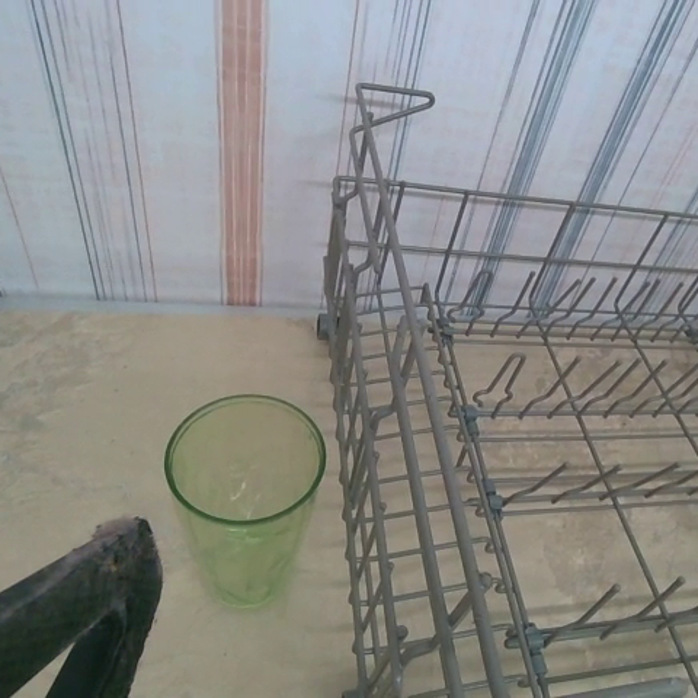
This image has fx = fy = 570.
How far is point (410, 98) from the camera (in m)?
0.493
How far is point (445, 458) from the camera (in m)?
0.213
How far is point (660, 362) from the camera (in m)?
0.616
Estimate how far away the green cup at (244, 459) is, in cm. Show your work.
Physical size: about 11.5 cm
Edges: (206, 579), (266, 395)
Apparent size = sqrt((266 - 206)^2 + (579 - 395)^2) = 194 px
Depth = focal length * physical size / apparent size = 570 * 11.5 / 194 = 33.8 cm
